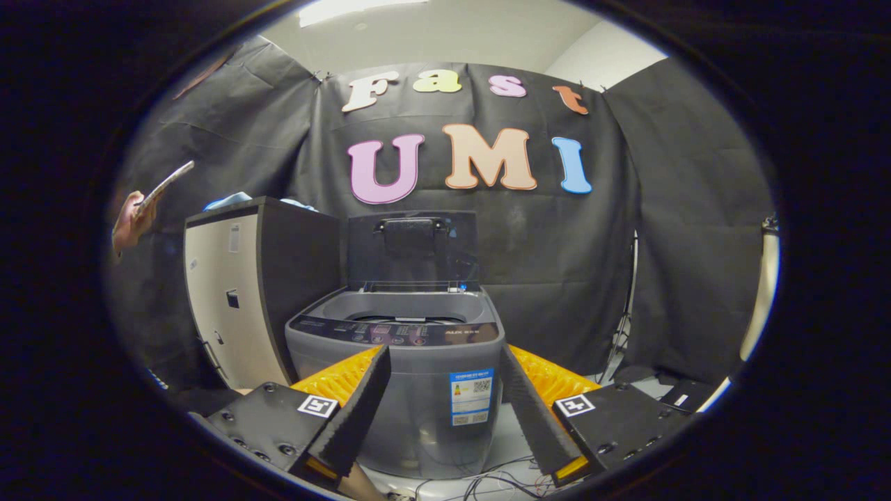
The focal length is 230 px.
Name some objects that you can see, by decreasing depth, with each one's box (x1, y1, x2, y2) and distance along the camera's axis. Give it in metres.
1. pink letter U: [347, 134, 425, 205]; 0.761 m
2. blue letter I: [552, 137, 592, 193]; 0.743 m
3. beige letter M: [443, 124, 537, 190]; 0.717 m
4. gray washing machine: [285, 212, 504, 479]; 0.576 m

